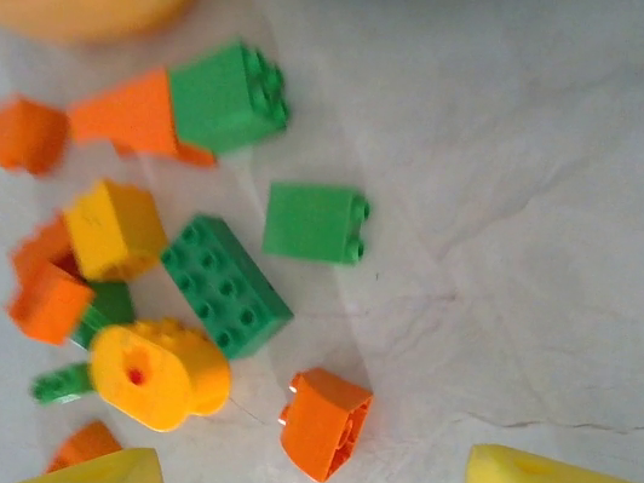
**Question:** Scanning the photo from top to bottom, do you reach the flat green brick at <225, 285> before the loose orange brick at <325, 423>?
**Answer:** yes

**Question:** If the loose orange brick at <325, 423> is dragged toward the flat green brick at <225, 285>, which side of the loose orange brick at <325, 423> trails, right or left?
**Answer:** right

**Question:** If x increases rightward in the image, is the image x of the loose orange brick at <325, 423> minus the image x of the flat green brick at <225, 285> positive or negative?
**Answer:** positive

